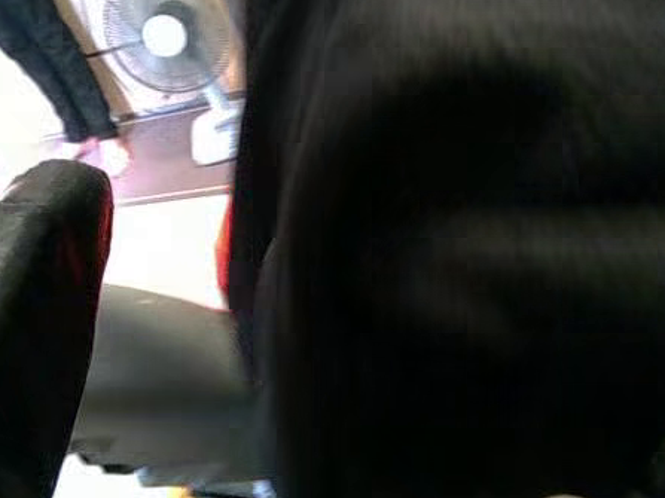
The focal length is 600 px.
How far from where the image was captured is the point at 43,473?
0.067m

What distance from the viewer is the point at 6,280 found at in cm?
6.1

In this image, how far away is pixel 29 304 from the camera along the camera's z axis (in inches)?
2.46

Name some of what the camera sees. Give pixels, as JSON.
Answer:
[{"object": "floor fan", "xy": [165, 43]}]

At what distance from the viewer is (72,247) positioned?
75 mm

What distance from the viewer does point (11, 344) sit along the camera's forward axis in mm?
60
